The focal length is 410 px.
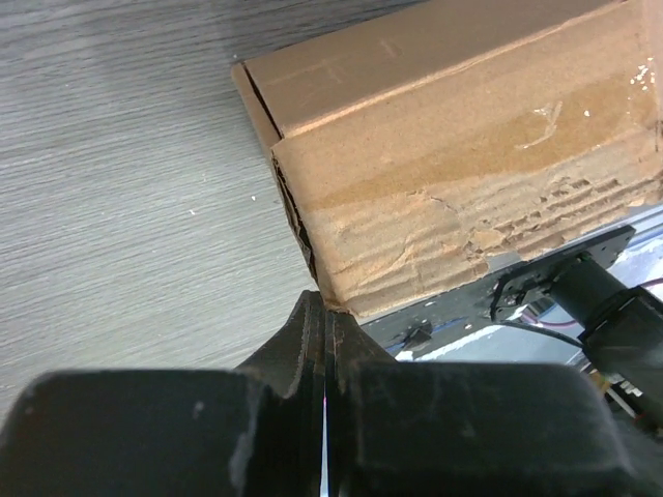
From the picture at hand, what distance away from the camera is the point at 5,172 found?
172 millimetres

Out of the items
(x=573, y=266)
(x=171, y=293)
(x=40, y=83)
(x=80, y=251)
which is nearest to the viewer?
(x=40, y=83)

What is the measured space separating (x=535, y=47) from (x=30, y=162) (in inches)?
7.74

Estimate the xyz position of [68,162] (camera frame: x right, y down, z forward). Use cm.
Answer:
(-11.8, -4.0, 18.0)

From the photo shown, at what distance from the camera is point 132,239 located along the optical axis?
0.22 metres

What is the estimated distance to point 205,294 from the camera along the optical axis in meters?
0.27

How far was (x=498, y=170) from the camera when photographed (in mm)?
115

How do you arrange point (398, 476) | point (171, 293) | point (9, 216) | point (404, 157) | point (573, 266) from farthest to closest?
point (573, 266) > point (171, 293) > point (9, 216) > point (404, 157) > point (398, 476)

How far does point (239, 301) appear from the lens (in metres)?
0.29

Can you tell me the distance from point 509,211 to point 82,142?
0.17 m

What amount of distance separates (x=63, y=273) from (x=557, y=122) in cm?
23.5

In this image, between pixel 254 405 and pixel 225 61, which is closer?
pixel 254 405

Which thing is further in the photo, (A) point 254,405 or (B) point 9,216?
(B) point 9,216

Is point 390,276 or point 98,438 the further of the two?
point 390,276

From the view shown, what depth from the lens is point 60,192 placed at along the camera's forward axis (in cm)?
18.7

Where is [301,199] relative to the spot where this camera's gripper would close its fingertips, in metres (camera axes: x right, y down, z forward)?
(-0.005, -0.032, -0.039)

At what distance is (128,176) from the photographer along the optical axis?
195 millimetres

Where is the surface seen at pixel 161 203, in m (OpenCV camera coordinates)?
(-0.090, -0.025, 0.212)

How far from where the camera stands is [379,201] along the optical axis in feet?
0.37

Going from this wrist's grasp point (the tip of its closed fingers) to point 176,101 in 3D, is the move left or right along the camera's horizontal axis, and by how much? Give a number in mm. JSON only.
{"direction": "left", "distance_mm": 67}

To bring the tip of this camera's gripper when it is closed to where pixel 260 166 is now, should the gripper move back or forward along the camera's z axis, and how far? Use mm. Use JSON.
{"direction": "forward", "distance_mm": 73}

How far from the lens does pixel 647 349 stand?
0.37 meters

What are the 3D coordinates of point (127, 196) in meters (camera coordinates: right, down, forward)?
(-0.102, -0.027, 0.202)

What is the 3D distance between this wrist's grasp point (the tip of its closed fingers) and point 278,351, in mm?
60

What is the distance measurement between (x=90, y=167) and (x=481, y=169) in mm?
169

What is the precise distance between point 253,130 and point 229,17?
0.174ft

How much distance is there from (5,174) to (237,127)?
0.10 m
